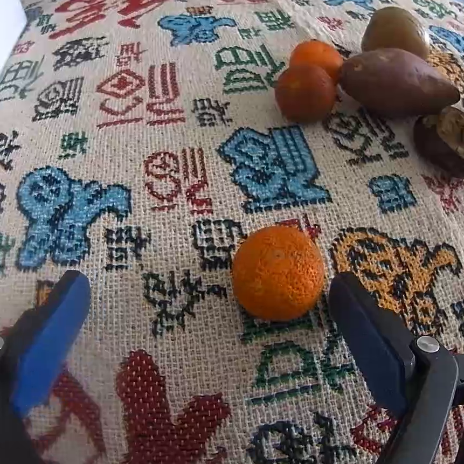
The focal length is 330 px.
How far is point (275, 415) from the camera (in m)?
0.090
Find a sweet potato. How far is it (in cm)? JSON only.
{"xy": [395, 81], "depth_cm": 14.5}
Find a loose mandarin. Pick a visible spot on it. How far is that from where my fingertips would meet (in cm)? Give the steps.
Where the fingertips would meet: pixel (206, 271), depth ≈ 13.1 cm
Loose mandarin: pixel (278, 272), depth ≈ 10.0 cm
Ahead = object depth − fingertip depth = 10.0 − 13.1 = -3.1 cm
Right of the fingertips ≈ 2.2 cm
Down from the fingertips ≈ -0.7 cm
Straight-line distance = √(ahead² + right² + down²) = √((-3.1)² + 2.2² + (-0.7)²) = 3.9 cm
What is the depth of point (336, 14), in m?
0.258
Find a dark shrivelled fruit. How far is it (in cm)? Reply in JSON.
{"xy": [449, 146], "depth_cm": 13.1}
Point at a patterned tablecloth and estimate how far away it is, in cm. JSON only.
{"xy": [126, 130], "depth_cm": 17.3}
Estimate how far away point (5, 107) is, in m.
0.197
